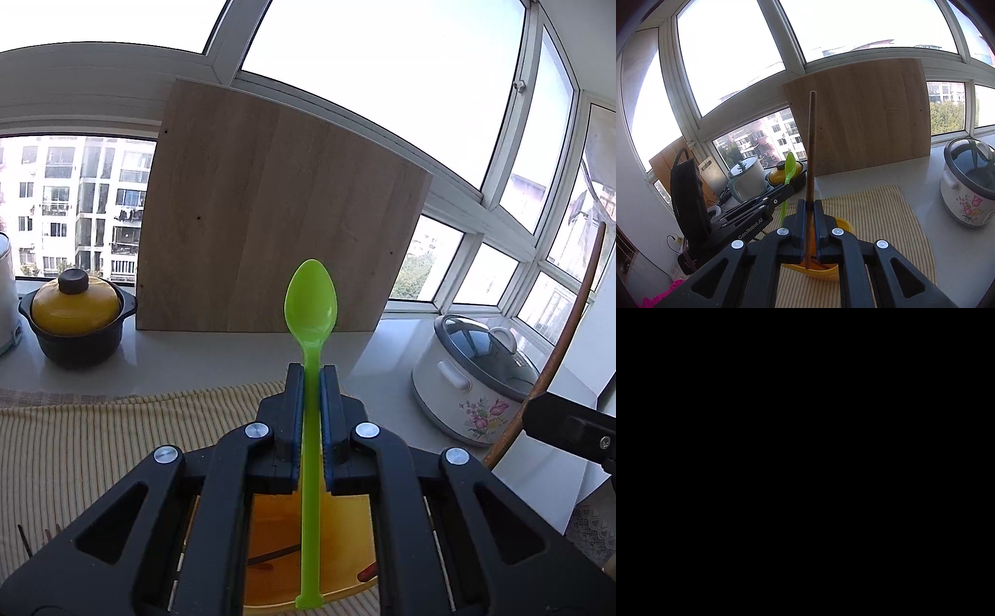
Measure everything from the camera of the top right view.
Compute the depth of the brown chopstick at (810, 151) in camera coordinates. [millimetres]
109 mm
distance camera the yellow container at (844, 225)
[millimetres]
240 mm
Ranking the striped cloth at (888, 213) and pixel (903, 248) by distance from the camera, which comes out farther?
The striped cloth at (888, 213)
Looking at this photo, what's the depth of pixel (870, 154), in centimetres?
53.5 cm
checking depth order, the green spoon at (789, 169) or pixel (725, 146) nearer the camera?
The green spoon at (789, 169)
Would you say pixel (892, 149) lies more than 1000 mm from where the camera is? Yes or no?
No
